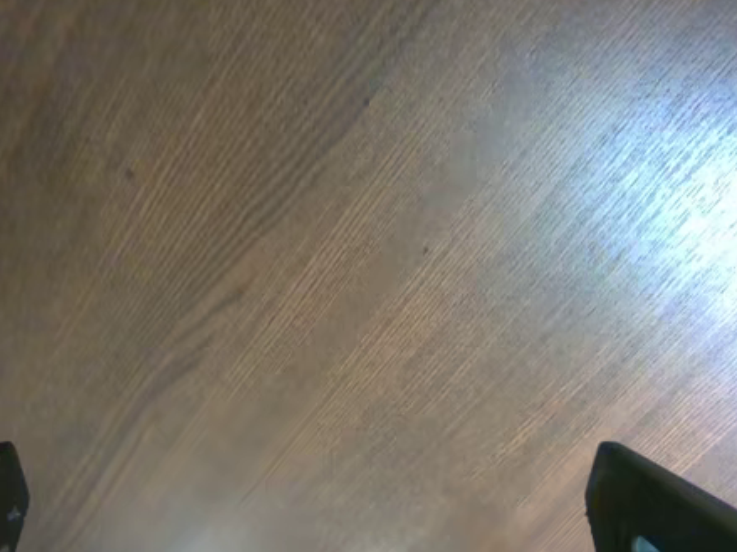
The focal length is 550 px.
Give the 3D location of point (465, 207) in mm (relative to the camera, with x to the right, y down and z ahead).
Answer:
(49, -35, 283)

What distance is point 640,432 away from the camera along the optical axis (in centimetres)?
34.2

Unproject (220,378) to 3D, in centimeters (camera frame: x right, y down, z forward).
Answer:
(-8.4, 5.8, 30.4)

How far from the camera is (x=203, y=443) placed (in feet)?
1.045

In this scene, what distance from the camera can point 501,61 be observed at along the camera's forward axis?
0.852 ft

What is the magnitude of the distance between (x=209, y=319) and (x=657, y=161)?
243mm

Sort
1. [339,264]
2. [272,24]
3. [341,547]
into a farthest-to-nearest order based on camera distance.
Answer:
[341,547] > [339,264] > [272,24]

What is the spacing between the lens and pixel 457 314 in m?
0.304

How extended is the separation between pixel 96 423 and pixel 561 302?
27.5 cm

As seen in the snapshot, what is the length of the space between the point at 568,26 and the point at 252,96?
14.9 centimetres

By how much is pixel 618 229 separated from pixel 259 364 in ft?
0.669

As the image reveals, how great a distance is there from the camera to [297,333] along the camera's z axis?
299 millimetres

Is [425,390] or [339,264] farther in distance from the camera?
[425,390]

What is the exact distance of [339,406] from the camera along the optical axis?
0.318m

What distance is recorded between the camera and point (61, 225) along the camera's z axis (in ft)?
0.871

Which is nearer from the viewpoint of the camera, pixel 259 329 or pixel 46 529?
pixel 259 329

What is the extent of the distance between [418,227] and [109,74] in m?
0.168

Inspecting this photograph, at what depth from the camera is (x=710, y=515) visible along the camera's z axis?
73 mm

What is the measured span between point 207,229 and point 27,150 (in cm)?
9.6

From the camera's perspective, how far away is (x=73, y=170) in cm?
25.7

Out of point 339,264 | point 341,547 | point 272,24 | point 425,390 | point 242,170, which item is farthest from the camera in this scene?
point 341,547

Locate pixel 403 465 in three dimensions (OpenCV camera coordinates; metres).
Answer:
(0.021, 0.115, 0.336)

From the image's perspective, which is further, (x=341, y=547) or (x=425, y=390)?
(x=341, y=547)
